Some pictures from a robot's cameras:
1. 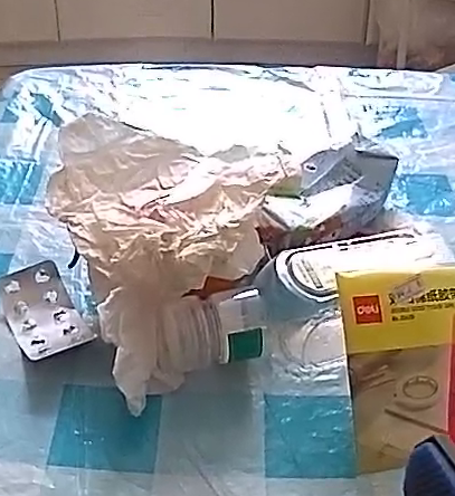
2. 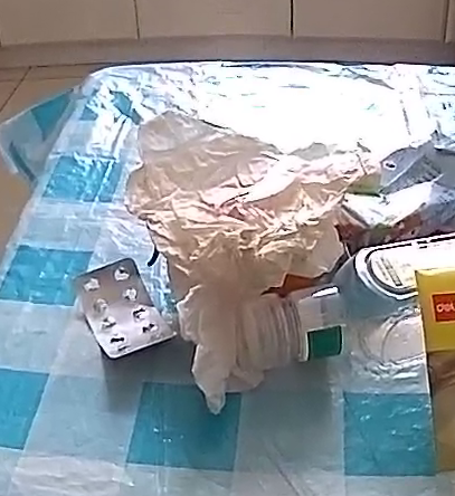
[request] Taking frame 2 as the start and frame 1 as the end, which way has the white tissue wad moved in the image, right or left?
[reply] Left
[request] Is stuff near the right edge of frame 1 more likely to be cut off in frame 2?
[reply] Yes
